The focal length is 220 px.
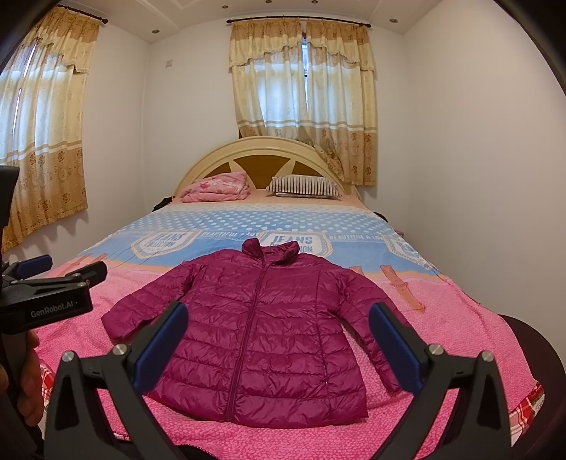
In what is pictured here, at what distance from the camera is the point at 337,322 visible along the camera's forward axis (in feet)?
1.43

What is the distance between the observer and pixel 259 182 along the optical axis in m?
2.10

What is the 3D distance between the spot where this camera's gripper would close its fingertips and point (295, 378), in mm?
276

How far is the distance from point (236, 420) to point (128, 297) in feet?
1.42

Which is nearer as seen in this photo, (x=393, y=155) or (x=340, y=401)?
(x=340, y=401)

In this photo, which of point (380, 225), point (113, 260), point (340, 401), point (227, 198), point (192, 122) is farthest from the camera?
point (192, 122)

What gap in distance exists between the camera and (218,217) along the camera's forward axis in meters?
1.26

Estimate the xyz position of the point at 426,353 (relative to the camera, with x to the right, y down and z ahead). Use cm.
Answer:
(6.3, 4.7, 6.6)

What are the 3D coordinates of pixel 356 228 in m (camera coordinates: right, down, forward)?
(0.410, -0.067, 1.072)

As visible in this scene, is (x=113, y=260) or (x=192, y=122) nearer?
(x=113, y=260)

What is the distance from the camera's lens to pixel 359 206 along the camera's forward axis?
161.5 cm

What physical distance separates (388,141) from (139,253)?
230.1 cm

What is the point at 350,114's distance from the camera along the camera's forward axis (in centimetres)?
174.9

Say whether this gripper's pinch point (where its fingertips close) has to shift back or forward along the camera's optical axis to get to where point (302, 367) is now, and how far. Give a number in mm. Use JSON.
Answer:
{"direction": "forward", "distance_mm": 207}

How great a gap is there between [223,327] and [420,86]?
7.829ft

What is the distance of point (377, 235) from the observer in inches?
39.29

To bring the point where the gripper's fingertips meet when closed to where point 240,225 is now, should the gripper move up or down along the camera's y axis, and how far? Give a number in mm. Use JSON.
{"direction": "up", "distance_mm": 118}

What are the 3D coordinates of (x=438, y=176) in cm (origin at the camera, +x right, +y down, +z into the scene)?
(135.5, -54.9, 138.8)

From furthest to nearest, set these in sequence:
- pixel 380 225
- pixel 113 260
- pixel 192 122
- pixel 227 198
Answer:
pixel 192 122
pixel 227 198
pixel 380 225
pixel 113 260

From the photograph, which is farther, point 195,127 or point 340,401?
point 195,127

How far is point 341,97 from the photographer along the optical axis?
5.562 ft

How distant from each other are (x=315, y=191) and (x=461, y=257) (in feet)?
4.25

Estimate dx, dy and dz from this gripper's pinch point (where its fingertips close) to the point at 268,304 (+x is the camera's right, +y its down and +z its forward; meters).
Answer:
(-0.021, 0.113, 0.366)

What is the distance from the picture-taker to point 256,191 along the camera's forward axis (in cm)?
206.7

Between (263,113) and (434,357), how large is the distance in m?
2.26

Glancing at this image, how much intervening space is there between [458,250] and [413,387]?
1685mm

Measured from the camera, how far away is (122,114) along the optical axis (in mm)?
1590
